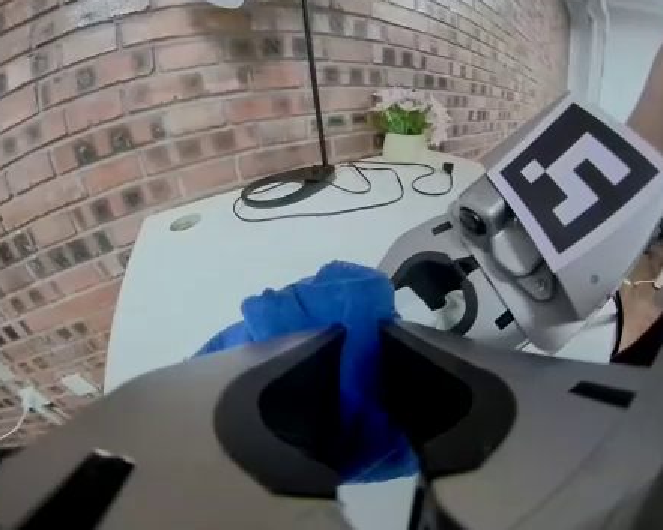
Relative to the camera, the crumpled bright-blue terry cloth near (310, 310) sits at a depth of 5 inches.
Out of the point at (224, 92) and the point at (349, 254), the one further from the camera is the point at (224, 92).
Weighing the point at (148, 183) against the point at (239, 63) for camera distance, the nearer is the point at (239, 63).
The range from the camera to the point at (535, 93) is 38 inches.
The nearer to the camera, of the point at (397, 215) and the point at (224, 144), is the point at (397, 215).
